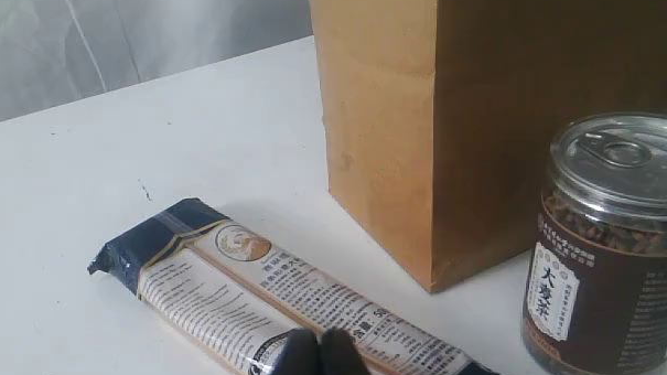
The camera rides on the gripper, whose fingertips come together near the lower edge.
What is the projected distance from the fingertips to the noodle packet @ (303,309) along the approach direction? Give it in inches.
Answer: 6.7
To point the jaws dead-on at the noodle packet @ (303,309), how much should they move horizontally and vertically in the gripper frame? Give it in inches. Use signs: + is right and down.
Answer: -0.3, 3.3
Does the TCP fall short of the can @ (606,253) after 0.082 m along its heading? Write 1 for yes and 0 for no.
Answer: 1
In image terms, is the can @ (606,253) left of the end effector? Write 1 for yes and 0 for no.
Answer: 0
